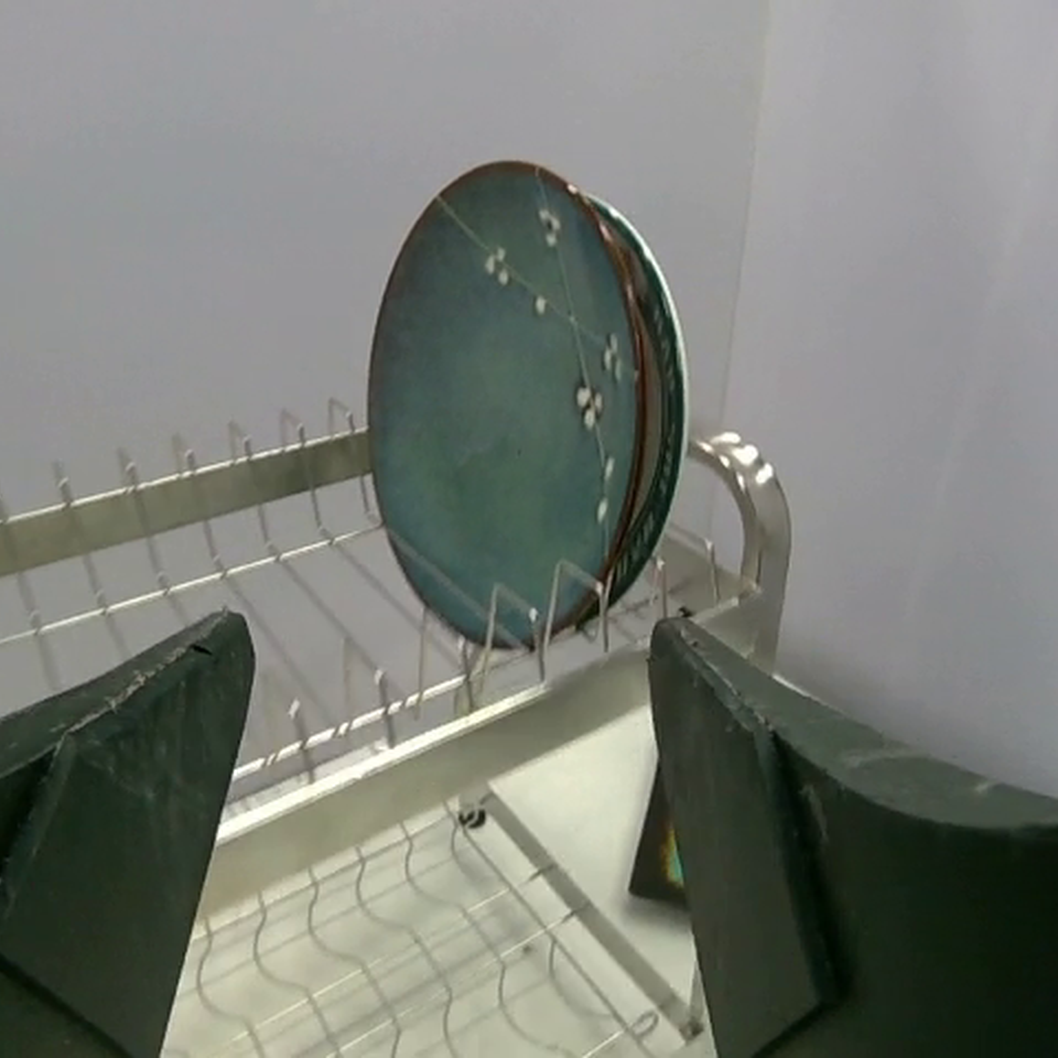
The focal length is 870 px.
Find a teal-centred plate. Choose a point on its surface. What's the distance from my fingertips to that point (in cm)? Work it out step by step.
Where the fingertips would meet: at (445, 635), depth ≈ 14.9 cm
Teal-centred plate: at (505, 428), depth ≈ 37.8 cm
Forward = object depth - fingertip depth = 37.8 - 14.9 = 22.9 cm
Right of the fingertips ≈ 1.8 cm
Down from the fingertips ≈ -6.4 cm
Total distance = √(forward² + right² + down²) = √(22.9² + 1.8² + (-6.4)²) = 23.8 cm
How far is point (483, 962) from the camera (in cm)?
60.8
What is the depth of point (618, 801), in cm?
73.5
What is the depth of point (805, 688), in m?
0.907
